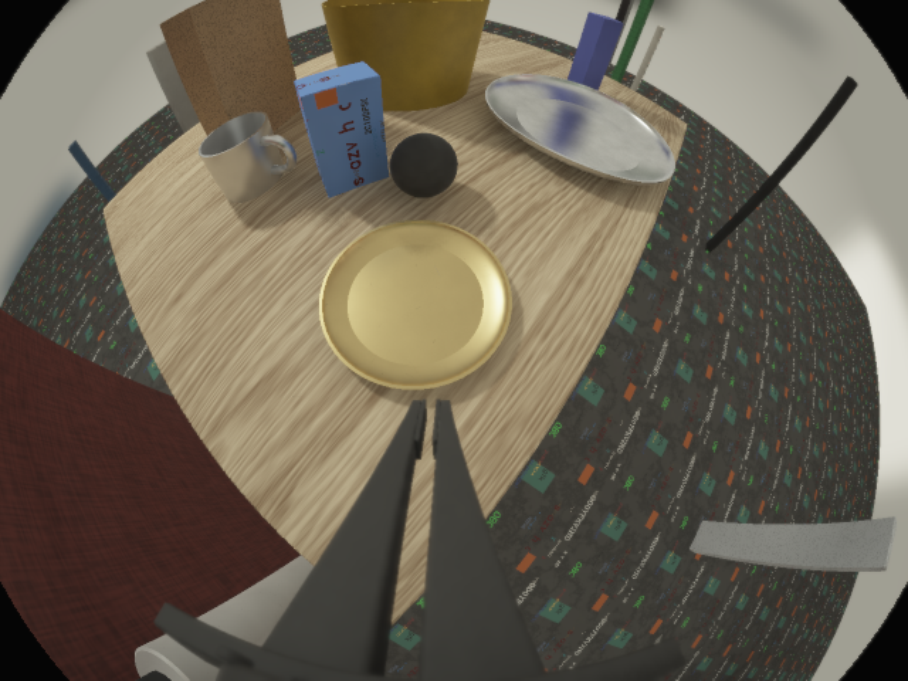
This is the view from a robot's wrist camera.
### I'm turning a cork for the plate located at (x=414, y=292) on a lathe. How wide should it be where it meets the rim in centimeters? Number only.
12.8

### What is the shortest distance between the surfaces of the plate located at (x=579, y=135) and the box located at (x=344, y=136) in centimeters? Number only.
13.3

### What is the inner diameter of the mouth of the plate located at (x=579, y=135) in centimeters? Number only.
25.5

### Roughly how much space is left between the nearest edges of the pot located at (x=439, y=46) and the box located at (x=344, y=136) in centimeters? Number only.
8.8

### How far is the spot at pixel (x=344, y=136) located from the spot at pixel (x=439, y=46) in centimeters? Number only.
17.3

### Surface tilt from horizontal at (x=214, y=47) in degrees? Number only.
90

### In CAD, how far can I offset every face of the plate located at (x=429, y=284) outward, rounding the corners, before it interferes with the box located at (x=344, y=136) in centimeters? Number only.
6.7

